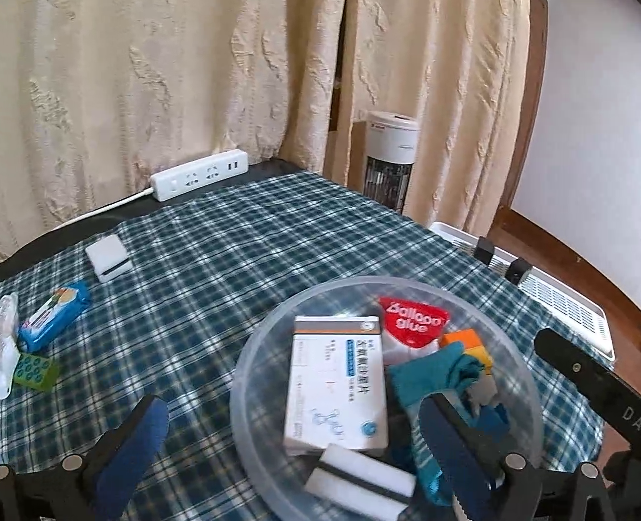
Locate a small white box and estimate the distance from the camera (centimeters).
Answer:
[109, 258], 28.8 centimeters

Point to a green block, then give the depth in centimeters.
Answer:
[35, 371], 17.0 centimeters

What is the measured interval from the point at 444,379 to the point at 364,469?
0.073 m

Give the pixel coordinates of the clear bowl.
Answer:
[254,350]

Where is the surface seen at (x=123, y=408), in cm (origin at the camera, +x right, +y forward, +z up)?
(-15.0, 17.7, -10.8)

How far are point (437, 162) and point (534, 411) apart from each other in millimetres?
855

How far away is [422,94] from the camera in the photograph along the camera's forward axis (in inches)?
24.93

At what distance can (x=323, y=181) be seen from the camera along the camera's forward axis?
54.3 cm

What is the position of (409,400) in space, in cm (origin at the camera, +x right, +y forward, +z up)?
(5.6, 16.8, -8.3)

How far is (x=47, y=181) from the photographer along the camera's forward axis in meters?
0.328

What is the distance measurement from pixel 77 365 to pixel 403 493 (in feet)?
0.911

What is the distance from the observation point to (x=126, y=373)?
202 mm

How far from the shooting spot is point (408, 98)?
651mm

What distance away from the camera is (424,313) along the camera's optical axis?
0.252 metres

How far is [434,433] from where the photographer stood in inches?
3.41

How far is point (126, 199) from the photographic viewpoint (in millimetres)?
428

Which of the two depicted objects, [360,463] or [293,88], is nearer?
[360,463]

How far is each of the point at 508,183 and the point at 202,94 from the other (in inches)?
91.78

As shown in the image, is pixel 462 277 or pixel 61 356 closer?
pixel 61 356

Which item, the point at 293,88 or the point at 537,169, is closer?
the point at 293,88
